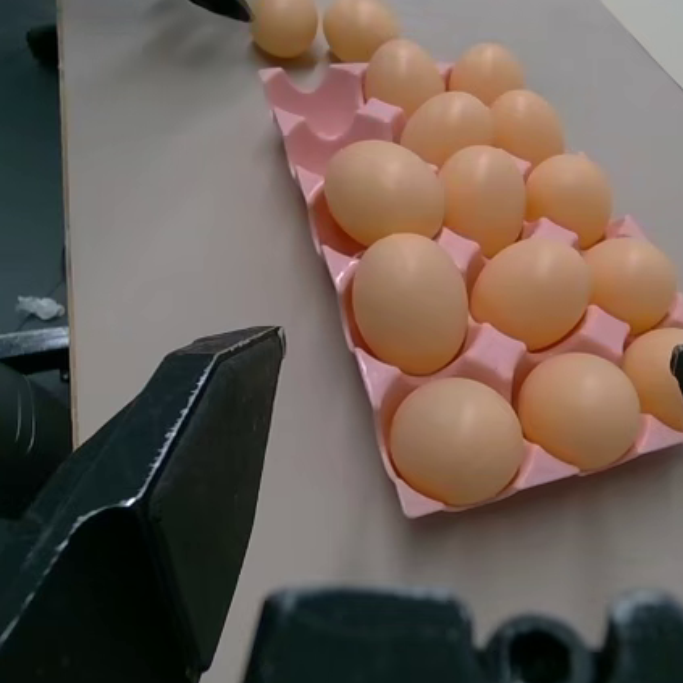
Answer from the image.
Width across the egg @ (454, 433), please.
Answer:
4.0 cm
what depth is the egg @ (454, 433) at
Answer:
18.8 cm
